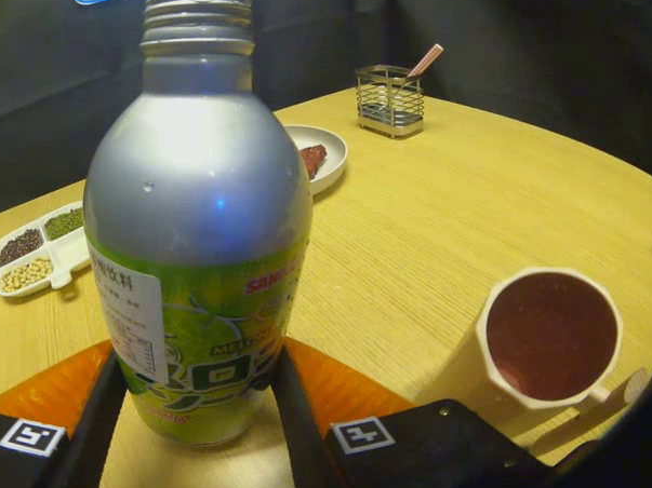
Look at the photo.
Input: At what distance from the camera does the table seen at x=471, y=213 appear?
Output: ~33.2 cm
Input: Which has the larger depth value, the orange coaster seen at x=353, y=391 or the spot at pixel x=162, y=165?
Output: the orange coaster seen at x=353, y=391
Input: Report the depth value at the spot at pixel x=92, y=280.
Output: ~26.8 cm
Input: Please tell me the depth of the spot at pixel x=106, y=125 as seen from the camera.
Output: ~49.6 cm
Input: Kindly provide the distance between the orange coaster seen at x=353, y=391 and the spot at pixel x=162, y=165.
Output: ~9.7 cm
Input: What is the depth value of the spot at pixel x=123, y=286?
Output: ~7.5 cm
Input: Which is closer to where the photo was taken from, the spot at pixel x=280, y=59 or the spot at pixel x=236, y=287?
Output: the spot at pixel x=236, y=287
Input: How far does the spot at pixel x=38, y=201 lie from the point of view of this shot?
Output: ~40.3 cm
